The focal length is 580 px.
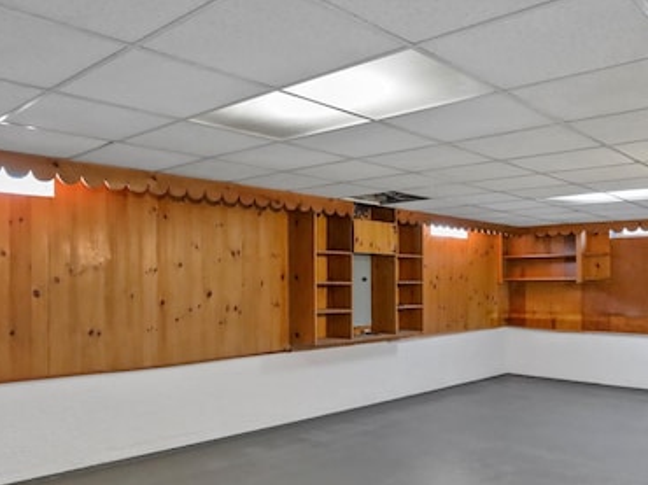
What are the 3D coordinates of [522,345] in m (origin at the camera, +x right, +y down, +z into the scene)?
(2.87, 1.51, 8.44)

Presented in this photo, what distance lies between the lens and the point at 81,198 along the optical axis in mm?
4120

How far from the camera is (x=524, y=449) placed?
465 cm

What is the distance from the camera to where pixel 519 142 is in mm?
3452

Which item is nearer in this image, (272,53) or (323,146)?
(272,53)

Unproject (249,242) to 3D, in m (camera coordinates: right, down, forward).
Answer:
(-0.68, 0.01, 5.25)

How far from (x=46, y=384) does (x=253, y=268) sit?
204 centimetres

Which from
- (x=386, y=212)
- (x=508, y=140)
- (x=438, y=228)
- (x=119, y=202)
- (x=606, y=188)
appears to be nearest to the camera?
(x=508, y=140)

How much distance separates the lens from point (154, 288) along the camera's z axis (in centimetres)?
452

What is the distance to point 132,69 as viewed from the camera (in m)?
2.23

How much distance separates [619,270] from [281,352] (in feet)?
17.2

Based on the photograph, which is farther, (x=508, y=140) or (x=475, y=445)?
(x=475, y=445)

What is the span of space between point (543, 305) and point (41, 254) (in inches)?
284

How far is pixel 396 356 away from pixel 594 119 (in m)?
4.11

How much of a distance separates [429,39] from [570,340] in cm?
704

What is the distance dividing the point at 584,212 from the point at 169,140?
5248 mm

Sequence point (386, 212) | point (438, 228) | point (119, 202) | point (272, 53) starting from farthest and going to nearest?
point (438, 228)
point (386, 212)
point (119, 202)
point (272, 53)

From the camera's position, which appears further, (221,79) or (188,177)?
(188,177)

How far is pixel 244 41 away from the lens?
1995 millimetres

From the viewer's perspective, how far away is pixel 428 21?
1.88m

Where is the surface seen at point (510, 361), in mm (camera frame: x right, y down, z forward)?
(2721, 1761, 8510)

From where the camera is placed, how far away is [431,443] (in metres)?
4.76

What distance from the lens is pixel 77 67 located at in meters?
2.19
